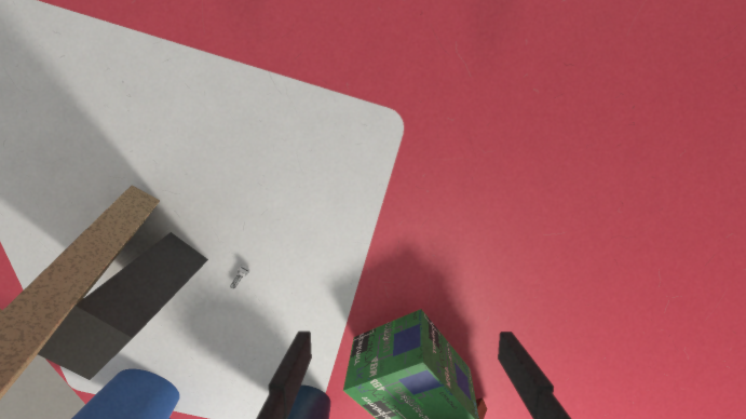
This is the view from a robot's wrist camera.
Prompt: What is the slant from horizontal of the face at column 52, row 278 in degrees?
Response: 90°

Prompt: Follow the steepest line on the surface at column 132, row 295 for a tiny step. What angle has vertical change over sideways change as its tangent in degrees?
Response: 90°

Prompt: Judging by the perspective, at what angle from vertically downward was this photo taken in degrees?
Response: 28°

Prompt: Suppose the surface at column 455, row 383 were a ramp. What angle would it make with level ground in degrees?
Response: 90°

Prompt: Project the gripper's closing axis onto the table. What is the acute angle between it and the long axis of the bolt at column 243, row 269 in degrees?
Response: 53°

